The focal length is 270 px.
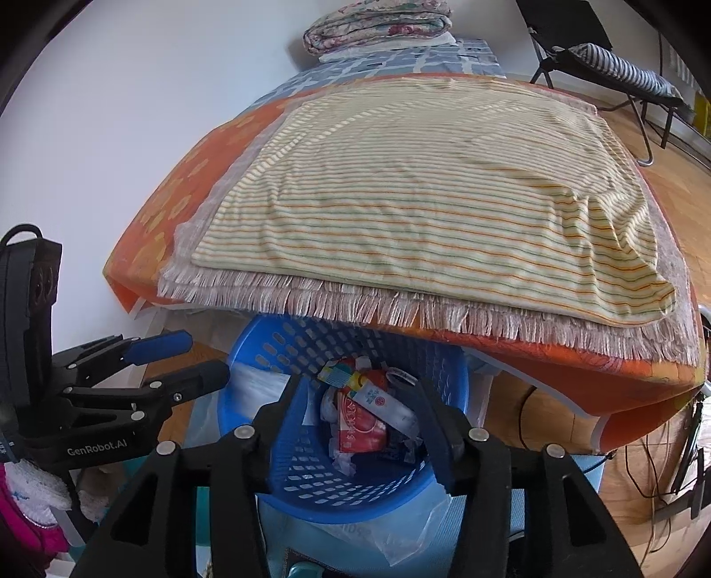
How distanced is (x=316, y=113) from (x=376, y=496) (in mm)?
569

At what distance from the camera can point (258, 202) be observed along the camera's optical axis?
29.9cm

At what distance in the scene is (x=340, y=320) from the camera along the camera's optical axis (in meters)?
0.203

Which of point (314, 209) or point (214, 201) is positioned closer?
point (314, 209)

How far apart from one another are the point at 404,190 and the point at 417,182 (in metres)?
0.017

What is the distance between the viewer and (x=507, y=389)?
407 millimetres

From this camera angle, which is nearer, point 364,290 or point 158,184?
point 364,290

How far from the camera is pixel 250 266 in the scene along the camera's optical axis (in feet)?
0.814

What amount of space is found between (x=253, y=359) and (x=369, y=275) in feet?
0.619

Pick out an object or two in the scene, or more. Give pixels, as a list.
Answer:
- clear plastic bag (400,534)

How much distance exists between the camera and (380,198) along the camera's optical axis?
242 mm

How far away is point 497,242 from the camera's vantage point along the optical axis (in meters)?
0.191

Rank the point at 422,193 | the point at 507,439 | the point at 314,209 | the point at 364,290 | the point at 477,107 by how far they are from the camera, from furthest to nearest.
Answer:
the point at 507,439
the point at 477,107
the point at 314,209
the point at 422,193
the point at 364,290

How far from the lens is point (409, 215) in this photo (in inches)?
8.86

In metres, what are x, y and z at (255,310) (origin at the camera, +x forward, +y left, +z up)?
(0.233, 0.091, -0.001)

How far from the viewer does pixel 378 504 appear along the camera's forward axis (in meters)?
0.173

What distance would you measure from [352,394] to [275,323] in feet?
0.544

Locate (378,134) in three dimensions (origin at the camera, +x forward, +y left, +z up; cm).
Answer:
(30.5, -2.8, 22.9)
